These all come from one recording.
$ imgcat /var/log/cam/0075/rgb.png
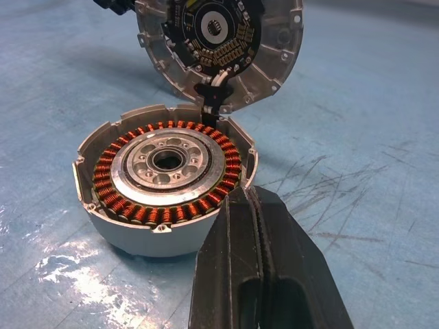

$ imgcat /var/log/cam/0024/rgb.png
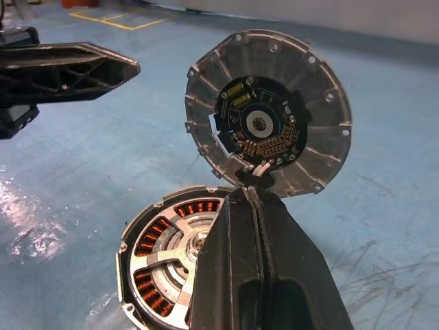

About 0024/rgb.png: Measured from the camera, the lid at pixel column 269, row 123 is 5.4in away.
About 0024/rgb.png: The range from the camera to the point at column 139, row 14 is 31.9in.
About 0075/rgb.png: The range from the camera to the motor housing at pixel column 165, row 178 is 5.5in.
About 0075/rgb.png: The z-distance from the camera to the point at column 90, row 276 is 5.1in.
